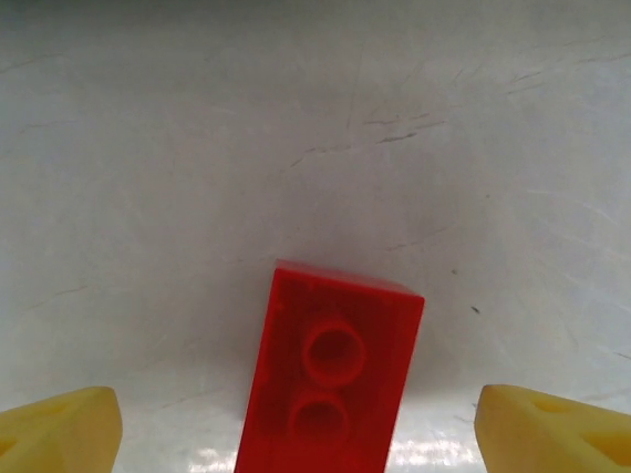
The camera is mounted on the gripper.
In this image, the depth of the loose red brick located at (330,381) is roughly 9.1 cm.
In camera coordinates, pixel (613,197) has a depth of 11.7 cm.
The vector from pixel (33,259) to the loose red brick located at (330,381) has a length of 7.9 cm.
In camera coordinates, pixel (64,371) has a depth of 10.8 cm.
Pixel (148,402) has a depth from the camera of 11.0 cm.
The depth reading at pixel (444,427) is 11.7 cm.
